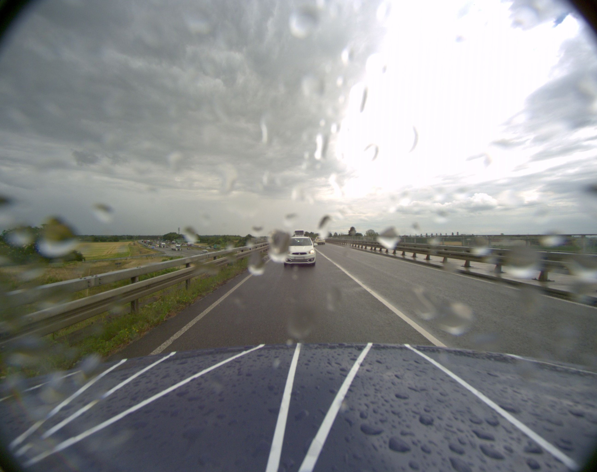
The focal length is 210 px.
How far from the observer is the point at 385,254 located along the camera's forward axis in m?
15.8

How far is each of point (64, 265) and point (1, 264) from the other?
63.2 ft

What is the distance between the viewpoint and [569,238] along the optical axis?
785 cm

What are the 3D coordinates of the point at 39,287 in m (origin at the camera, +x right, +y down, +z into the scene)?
(-56.81, 10.76, 45.77)

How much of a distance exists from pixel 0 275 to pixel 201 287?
7664 centimetres

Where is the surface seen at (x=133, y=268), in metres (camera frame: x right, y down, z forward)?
(-49.73, 8.95, 62.65)

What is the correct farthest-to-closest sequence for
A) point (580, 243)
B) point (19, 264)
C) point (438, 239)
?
point (19, 264) > point (438, 239) > point (580, 243)

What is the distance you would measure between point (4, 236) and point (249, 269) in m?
105

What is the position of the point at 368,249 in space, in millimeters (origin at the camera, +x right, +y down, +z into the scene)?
(6948, 1161, 21157)

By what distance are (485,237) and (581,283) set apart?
294 inches

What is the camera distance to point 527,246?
9.30 metres

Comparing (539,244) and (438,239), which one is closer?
(539,244)

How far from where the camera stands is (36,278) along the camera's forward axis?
158 ft

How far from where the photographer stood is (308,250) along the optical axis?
1112 centimetres

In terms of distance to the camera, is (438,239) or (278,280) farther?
(438,239)

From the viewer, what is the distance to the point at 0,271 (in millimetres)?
47462

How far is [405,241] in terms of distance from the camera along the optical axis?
2013 cm

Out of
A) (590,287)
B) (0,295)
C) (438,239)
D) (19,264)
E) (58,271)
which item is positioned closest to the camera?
(590,287)

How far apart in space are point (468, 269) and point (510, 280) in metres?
1.72

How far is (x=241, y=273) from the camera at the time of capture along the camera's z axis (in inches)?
362

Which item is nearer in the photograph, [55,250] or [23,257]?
[23,257]

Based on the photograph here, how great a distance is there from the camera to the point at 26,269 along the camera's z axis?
5354 cm

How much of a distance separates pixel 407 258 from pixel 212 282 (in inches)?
451
